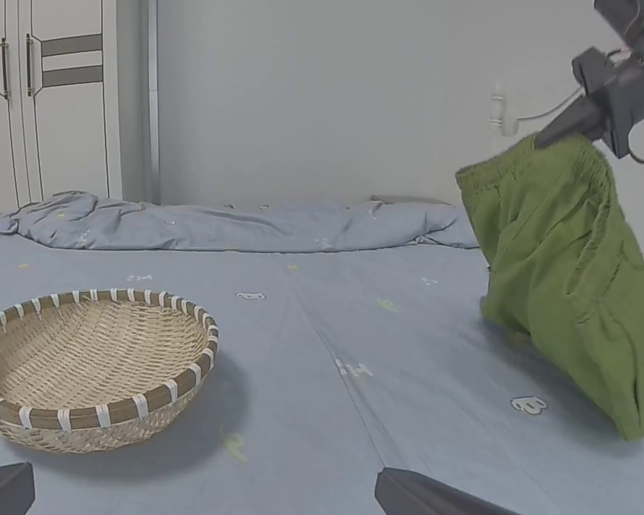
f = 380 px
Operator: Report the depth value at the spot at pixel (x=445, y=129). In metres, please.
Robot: about 2.069 metres
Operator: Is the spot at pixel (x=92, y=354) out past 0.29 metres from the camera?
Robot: yep
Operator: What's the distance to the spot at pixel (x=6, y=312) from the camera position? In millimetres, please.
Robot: about 330 millimetres
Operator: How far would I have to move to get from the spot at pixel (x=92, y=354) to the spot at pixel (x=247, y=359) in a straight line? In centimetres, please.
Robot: about 20.0 centimetres
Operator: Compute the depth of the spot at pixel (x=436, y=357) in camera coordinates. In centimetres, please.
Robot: about 52.8 centimetres
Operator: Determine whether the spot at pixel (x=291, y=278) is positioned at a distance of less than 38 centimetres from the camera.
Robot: nope
